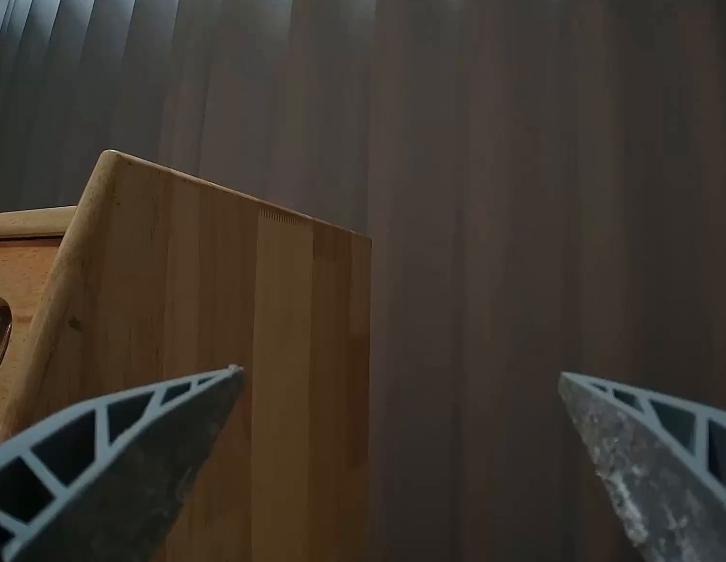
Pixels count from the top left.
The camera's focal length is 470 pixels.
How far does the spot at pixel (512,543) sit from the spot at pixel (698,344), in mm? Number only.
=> 509
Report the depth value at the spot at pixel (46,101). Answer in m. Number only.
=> 1.514
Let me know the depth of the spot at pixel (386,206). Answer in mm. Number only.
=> 1047
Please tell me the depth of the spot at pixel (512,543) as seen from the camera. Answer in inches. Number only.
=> 33.8
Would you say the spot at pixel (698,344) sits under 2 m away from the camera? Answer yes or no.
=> Yes
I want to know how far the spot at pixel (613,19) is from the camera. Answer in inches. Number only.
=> 33.4
